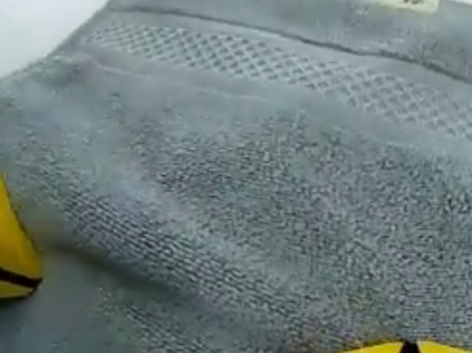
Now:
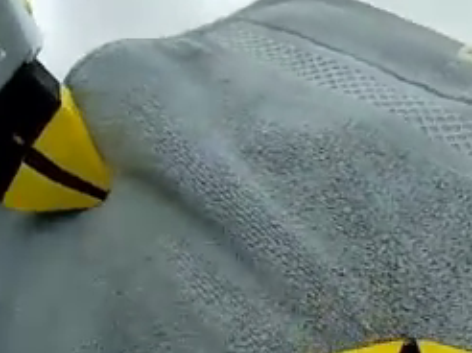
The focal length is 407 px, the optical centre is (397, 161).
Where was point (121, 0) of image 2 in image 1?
out of view
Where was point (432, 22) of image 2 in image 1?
out of view
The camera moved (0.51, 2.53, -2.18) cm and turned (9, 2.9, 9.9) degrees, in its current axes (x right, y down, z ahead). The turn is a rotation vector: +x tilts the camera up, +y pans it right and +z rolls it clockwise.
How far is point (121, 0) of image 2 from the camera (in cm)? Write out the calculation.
In image 1: out of view, so can't triangulate
Estimated depth ≈ 26.2 cm
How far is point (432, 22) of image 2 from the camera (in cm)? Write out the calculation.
In image 1: out of view, so can't triangulate
Estimated depth ≈ 26.8 cm
